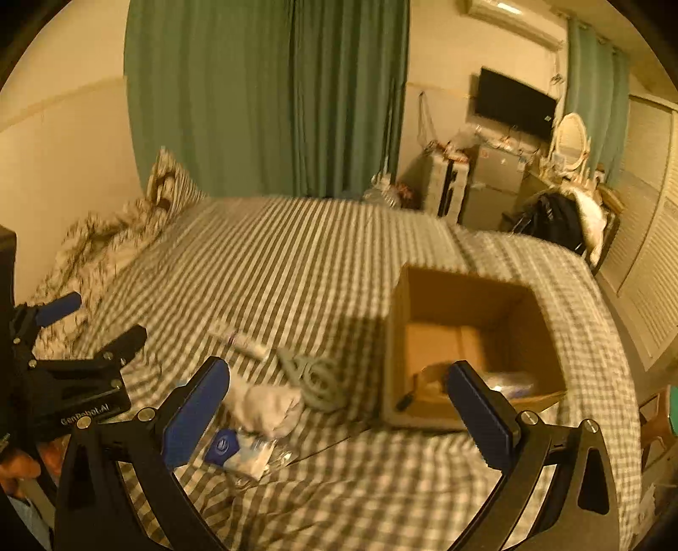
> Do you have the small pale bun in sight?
No.
